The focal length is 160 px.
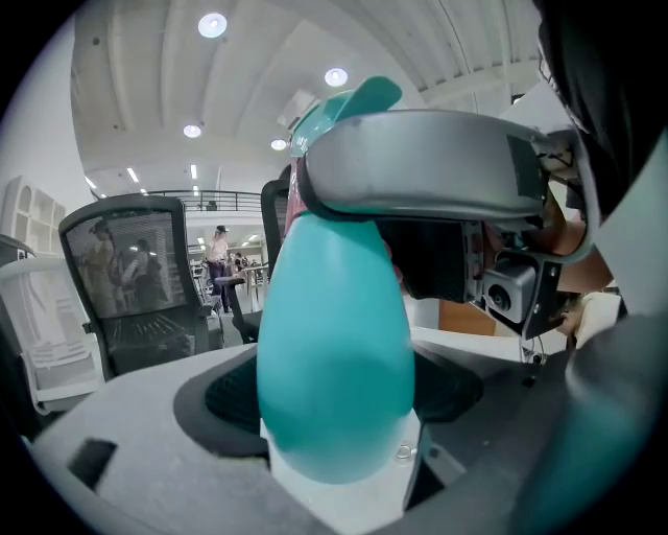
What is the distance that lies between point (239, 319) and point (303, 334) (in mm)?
725

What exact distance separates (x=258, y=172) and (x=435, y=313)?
6611mm

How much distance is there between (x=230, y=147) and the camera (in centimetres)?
391.4

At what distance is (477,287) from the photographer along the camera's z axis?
3.69 inches

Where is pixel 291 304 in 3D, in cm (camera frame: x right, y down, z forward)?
(-2.1, 1.8, 7.3)

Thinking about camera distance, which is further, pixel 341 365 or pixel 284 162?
pixel 284 162

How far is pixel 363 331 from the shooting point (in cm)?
6.7

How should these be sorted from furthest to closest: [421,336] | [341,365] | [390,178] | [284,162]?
[284,162] > [421,336] > [341,365] > [390,178]

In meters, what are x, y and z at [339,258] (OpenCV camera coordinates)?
(0.002, -0.004, 0.075)

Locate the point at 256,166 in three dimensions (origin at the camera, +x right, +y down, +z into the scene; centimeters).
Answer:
(-286.6, -366.8, 484.0)

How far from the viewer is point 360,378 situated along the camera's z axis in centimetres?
6.2

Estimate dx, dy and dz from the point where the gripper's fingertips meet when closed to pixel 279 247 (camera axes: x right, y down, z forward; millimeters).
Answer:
(-201, -122, 417)

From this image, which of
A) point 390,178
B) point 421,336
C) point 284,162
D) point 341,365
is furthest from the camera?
point 284,162

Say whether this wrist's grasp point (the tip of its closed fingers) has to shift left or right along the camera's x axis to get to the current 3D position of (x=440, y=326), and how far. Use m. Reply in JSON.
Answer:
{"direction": "right", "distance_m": 0.753}

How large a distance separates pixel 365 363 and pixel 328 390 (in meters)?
0.022

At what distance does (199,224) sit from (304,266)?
19.227ft

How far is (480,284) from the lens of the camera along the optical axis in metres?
0.092

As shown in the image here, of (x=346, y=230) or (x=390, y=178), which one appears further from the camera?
(x=346, y=230)

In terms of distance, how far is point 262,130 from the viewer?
392.4cm

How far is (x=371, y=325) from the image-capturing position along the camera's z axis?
6.9cm

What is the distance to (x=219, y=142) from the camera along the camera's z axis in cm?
359.4

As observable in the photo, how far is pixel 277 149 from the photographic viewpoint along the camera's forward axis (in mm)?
4865

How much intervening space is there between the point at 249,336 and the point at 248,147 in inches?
249.22

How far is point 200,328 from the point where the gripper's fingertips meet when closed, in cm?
57.9

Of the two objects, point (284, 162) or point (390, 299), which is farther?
point (284, 162)

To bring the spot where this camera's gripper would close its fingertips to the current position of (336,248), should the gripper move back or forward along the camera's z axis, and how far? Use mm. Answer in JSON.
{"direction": "back", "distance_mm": 33}

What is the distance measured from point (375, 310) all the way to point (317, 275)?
0.105ft
